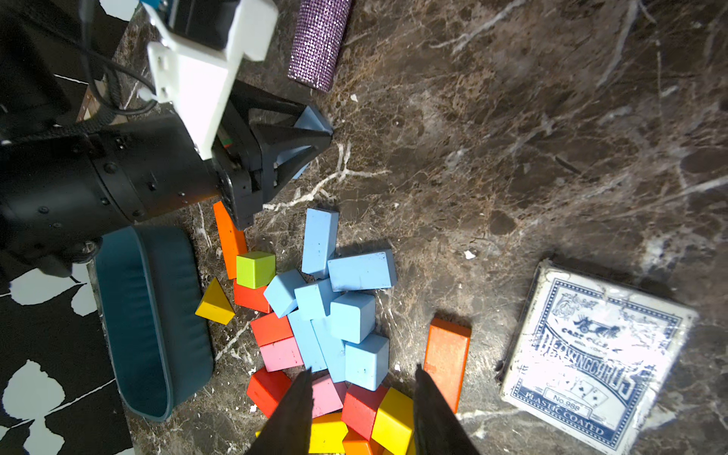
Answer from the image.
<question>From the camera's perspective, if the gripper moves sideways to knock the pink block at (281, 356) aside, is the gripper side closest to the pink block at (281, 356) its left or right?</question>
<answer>left</answer>
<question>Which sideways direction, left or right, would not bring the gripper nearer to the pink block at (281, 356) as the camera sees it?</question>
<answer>right</answer>
